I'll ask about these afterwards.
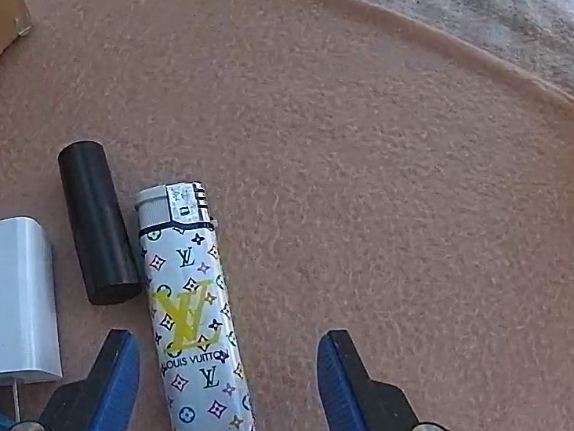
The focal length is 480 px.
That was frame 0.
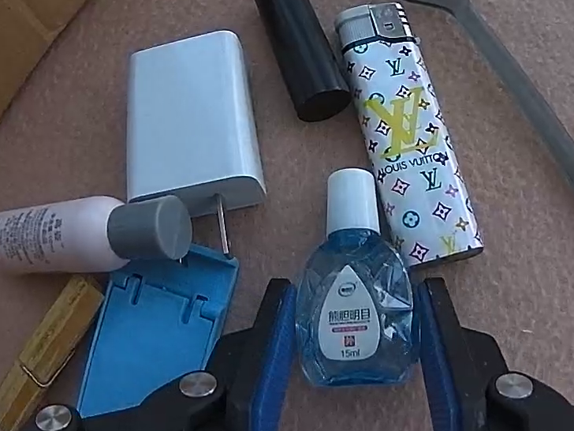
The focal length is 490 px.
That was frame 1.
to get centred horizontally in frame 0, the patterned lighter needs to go right.
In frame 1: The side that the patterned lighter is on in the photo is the right.
